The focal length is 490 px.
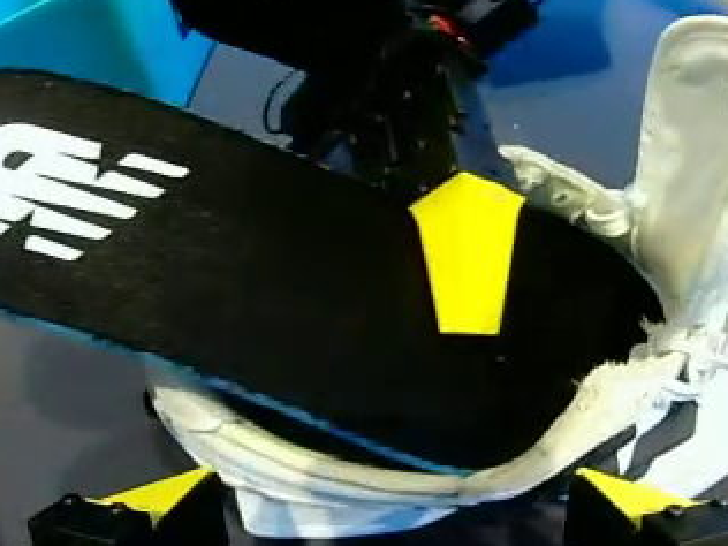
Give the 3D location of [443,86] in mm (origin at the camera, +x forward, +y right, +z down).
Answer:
(130, 22, -53)

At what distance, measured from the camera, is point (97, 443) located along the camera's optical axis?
0.21 metres

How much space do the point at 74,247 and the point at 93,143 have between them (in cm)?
2.2

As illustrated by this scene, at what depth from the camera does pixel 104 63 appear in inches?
10.93

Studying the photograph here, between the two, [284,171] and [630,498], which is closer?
[630,498]

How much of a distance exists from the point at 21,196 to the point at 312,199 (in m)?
0.06

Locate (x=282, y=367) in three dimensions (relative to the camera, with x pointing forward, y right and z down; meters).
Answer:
(0.088, -0.015, 0.017)

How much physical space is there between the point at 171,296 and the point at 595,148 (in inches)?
11.56

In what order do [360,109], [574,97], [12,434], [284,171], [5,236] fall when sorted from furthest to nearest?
[574,97]
[12,434]
[360,109]
[284,171]
[5,236]

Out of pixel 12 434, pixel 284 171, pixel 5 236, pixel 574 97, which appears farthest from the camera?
pixel 574 97

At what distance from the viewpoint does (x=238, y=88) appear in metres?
0.37

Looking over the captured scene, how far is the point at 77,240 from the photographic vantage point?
75 mm

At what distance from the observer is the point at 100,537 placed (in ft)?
0.21

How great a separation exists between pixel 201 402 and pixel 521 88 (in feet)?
1.05

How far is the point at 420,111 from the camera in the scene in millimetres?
136

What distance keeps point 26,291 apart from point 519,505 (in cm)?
18.5

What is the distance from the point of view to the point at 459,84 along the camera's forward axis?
132 millimetres

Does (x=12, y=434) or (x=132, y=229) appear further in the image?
(x=12, y=434)

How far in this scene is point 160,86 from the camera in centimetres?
31.2

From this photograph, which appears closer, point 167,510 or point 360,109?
point 167,510

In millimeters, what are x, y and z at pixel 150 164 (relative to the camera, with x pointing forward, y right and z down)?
(88, -42, -21)

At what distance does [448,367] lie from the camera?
0.11 metres

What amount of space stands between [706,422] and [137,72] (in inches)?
14.55
